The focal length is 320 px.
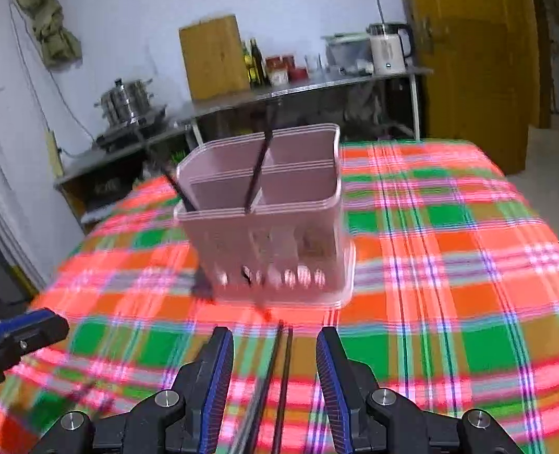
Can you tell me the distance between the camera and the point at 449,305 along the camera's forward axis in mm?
252

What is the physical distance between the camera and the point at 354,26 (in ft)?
4.959

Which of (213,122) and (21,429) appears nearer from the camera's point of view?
(21,429)

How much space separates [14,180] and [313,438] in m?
1.454

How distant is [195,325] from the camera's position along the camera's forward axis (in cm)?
30.5

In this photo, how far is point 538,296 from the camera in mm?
221

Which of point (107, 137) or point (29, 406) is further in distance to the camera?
point (107, 137)

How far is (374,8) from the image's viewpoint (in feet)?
4.790

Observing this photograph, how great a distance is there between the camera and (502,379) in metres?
0.179

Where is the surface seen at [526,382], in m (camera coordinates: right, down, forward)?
(0.190, 0.112, 0.167)

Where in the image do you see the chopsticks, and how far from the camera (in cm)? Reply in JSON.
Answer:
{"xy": [280, 408], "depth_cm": 21.4}

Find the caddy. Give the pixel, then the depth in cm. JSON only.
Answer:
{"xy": [269, 230], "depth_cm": 25.8}

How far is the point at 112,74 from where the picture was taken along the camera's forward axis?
4.886 feet

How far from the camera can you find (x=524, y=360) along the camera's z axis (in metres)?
0.182

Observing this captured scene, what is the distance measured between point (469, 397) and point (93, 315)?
41.2 cm

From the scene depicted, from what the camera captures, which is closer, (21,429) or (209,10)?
(21,429)

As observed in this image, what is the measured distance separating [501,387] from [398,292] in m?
0.133

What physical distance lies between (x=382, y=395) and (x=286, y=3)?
1846 mm

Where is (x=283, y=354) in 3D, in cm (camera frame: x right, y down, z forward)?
(0.4, 10.8, 25.7)
